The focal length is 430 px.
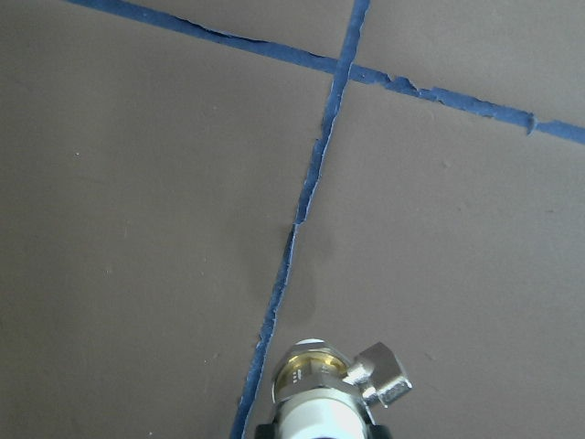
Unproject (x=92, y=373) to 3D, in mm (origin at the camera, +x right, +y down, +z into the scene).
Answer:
(-138, 105, 293)

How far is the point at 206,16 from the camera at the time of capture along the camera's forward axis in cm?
27.8

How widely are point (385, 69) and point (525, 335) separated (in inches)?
7.78

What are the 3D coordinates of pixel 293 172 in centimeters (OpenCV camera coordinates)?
(0.1, -3.3, 28.1)

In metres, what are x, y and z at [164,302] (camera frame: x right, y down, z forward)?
(-0.087, 0.054, 0.289)

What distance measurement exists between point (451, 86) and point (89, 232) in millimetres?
259

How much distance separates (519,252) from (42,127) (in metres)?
0.33

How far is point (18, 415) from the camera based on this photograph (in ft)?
0.97

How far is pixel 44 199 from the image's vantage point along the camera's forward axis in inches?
11.33

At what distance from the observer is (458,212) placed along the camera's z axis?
0.915ft

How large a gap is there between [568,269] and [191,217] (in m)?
0.25

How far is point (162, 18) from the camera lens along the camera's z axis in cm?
27.9

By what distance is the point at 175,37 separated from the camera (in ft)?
0.92

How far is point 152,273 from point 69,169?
0.09m

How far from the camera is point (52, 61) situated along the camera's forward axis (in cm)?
28.3

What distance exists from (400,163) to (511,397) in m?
0.17

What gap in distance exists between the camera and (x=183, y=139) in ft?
0.93

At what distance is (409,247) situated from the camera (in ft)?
0.92
